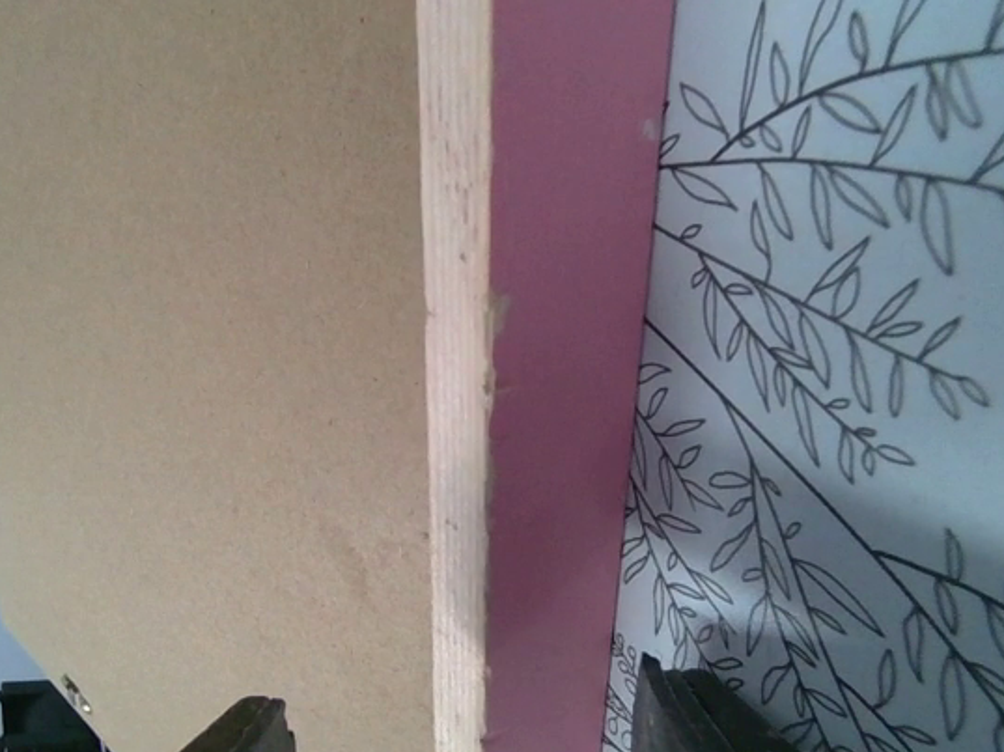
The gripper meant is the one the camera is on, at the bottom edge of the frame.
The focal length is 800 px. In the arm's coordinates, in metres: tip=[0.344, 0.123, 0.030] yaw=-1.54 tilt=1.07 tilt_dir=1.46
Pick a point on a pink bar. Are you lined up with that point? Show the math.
Pink bar: at (581, 47)
Going straight down, the gripper lands at: (598, 692)
Offset right in the image ≈ 0.003 m
Offset up in the image ≈ 0.074 m
Image right, in the arm's axes = (cos(yaw), sin(yaw)) = (cos(-1.54), sin(-1.54)) = (0.031, -1.000)
Image up, in the arm's axes = (-sin(yaw), cos(yaw)) = (1.000, 0.031)
Move = offset right × image right + offset up × image up = 0.003 × (0.031, -1.000) + 0.074 × (1.000, 0.031) = (0.074, -0.001) m
Target = tip + move = (0.344, 0.123) + (0.074, -0.001) = (0.418, 0.122) m
Distance to move = √(0.074² + (-0.001)²) = 0.074 m
Lined up (within 0.02 m)? 0.074 ≥ 0.02, so no
